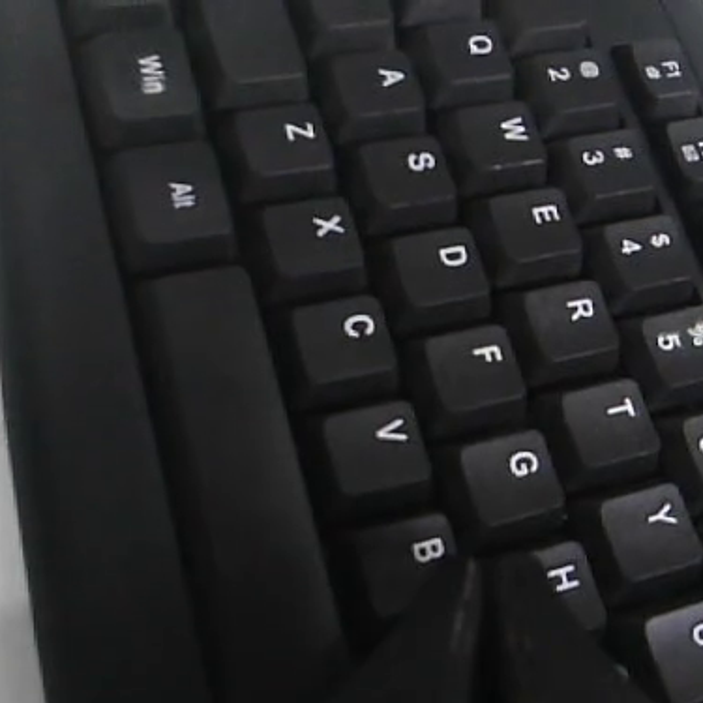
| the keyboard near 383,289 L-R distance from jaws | left by 1.6 cm |
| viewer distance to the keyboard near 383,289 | 15.1 cm |
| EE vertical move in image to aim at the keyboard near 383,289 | up |
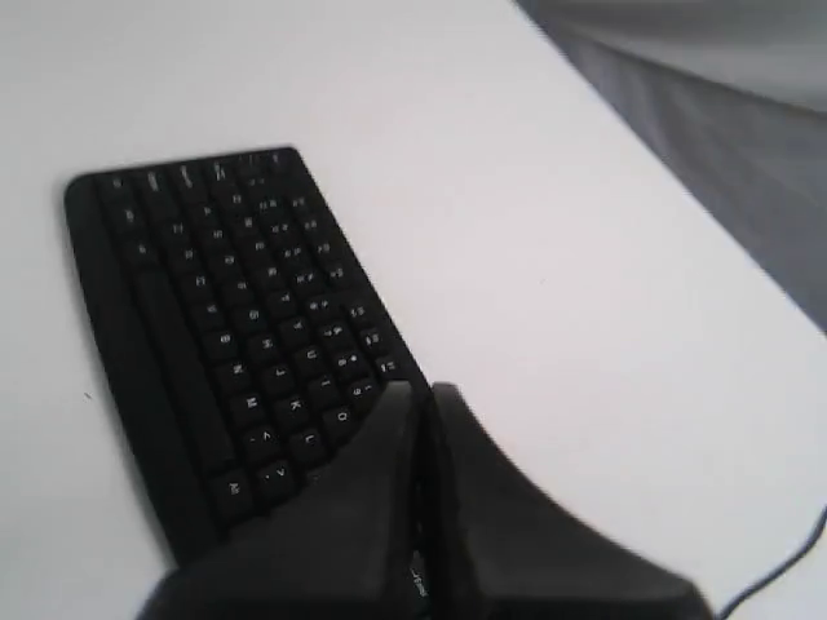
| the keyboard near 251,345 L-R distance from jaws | left by 8.3 cm |
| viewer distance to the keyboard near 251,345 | 33.0 cm |
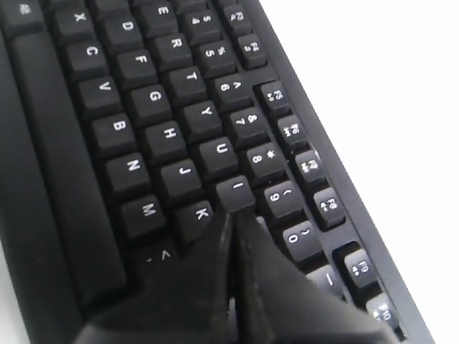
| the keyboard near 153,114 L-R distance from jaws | left by 3.3 cm |
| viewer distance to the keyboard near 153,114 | 15.3 cm |
